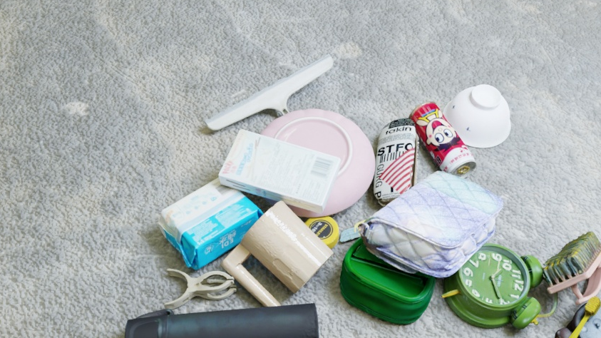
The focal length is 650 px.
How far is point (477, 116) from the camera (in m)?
1.060
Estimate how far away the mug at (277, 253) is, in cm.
90.3
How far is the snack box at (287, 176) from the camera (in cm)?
93.4
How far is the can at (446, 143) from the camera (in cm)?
105.7
